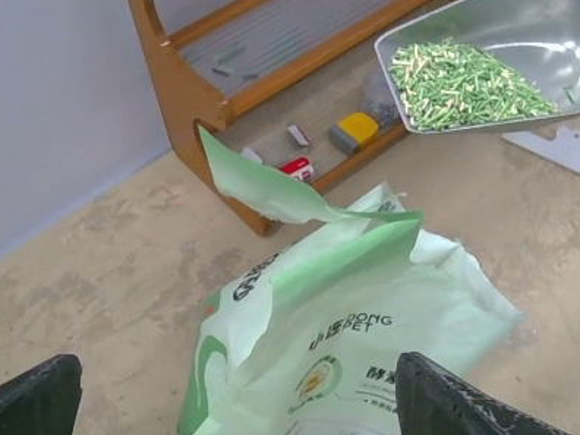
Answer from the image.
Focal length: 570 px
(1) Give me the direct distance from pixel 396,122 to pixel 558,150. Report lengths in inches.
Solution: About 7.7 in.
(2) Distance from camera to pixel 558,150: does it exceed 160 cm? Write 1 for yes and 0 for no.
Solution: 0
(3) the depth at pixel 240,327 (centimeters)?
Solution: Roughly 37.6 cm.
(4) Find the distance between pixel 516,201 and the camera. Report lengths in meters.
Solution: Around 0.669 m.
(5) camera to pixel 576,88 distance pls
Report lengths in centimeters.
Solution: Roughly 30.7 cm.
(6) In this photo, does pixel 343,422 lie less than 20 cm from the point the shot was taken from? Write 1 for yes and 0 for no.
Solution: 0
